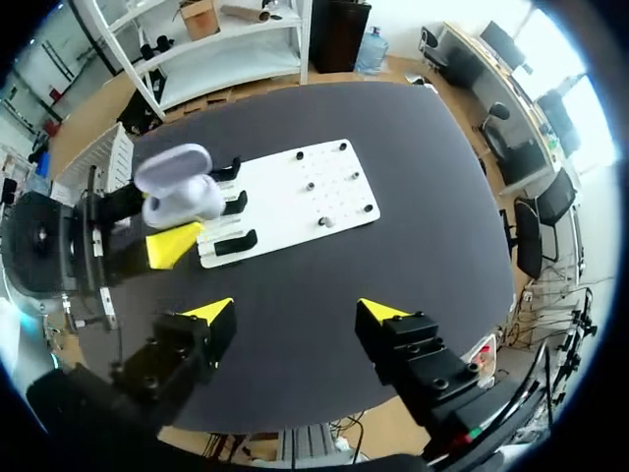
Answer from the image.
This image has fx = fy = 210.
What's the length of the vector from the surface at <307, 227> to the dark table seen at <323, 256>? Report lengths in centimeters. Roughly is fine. around 5 centimetres
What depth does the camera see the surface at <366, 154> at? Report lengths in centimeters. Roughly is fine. around 35 centimetres
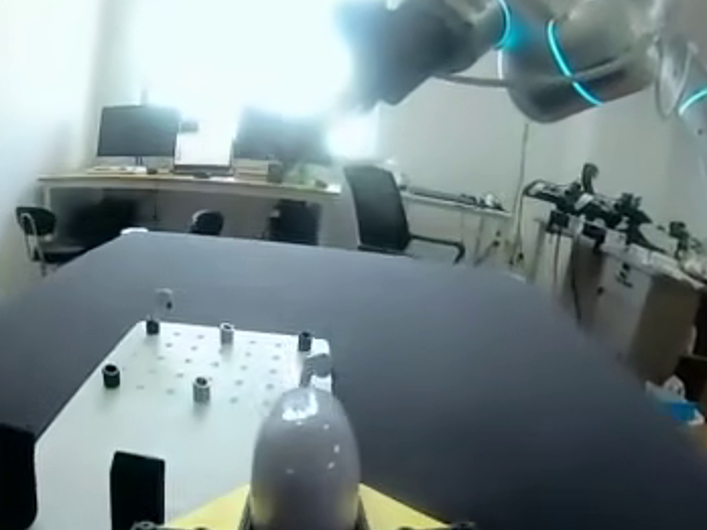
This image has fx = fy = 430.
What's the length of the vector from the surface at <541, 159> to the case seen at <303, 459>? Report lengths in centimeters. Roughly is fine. around 290 centimetres
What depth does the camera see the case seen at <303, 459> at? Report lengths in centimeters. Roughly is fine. around 8 centimetres
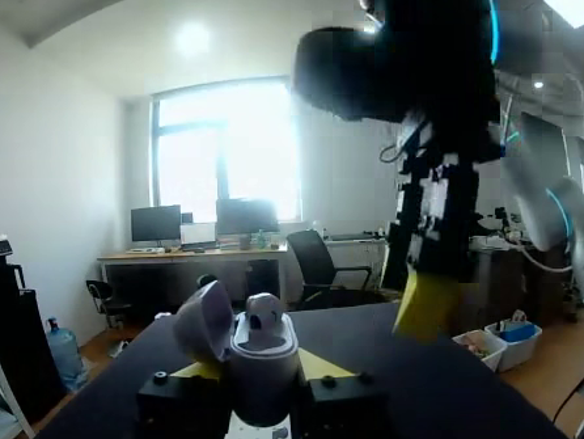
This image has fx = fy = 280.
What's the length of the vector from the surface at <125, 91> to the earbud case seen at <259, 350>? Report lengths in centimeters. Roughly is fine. around 311 centimetres
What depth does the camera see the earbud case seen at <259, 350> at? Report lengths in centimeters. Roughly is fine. around 8 centimetres
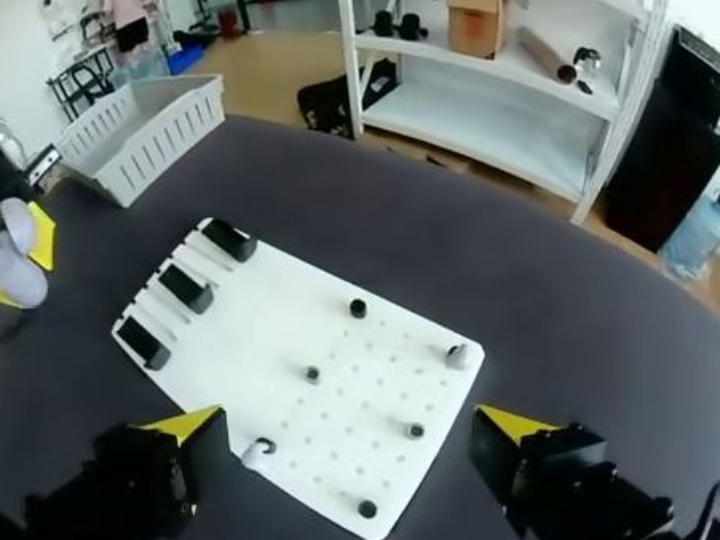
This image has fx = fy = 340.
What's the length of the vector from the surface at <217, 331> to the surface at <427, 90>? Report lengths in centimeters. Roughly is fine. around 180 centimetres
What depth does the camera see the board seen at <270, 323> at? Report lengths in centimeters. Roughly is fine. around 26 centimetres
